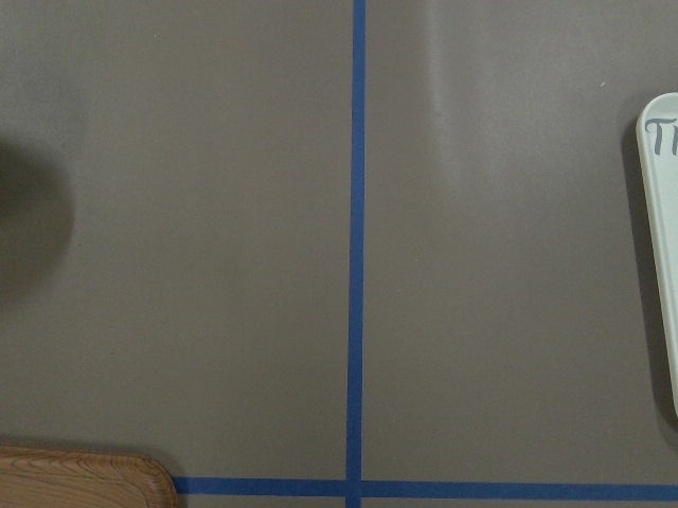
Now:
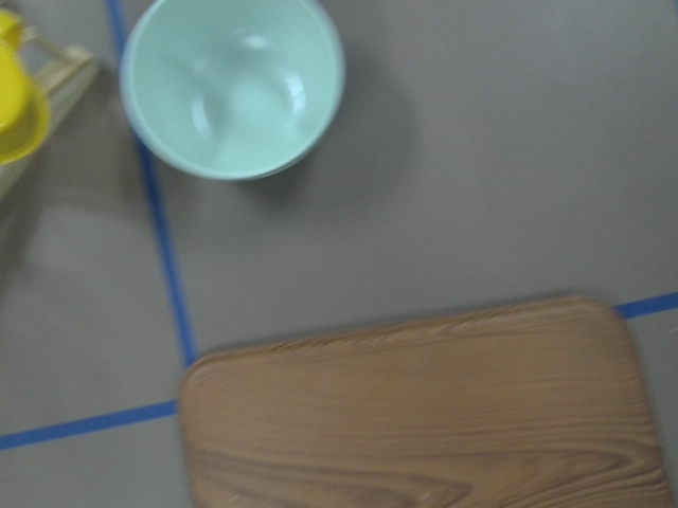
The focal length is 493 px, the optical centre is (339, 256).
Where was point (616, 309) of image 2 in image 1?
[176, 481]
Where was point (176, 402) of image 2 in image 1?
out of view
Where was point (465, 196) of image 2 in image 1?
[79, 325]
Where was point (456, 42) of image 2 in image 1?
[129, 177]
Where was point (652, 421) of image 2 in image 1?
out of view
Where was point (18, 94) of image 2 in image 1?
out of view
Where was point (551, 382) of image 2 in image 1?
out of view
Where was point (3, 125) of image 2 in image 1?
out of view
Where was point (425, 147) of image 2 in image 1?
[61, 267]
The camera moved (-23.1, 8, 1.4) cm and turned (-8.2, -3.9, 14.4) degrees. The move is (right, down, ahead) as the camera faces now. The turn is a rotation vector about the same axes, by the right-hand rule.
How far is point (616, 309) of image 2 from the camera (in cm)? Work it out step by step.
Match in image 1: (176, 481)
Lens distortion: small
Without the rotation = (176, 481) rotated by (8.2, 3.9, -14.4) degrees = (268, 425)
Shift in x = 268 - 616 = -348 px
Pixels from centre = 268 - 339 = -71 px
Depth = (focal length * move right - pixels from centre * move ahead) / shift = (493 * (-23.1) - (-71) * 1.4) / (-348) = (-11388.3 - (-99.4)) / (-348) = -11288.9 / (-348) = 32.4 cm
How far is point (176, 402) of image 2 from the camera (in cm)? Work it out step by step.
Match in image 1: out of view, so can't triangulate
Depth by eye ≈ 34.1 cm
